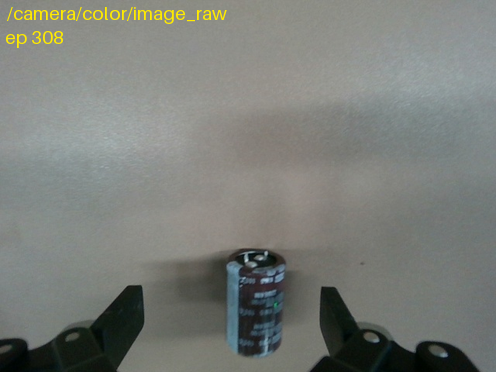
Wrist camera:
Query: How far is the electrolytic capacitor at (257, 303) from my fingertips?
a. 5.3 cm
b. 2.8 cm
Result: b. 2.8 cm
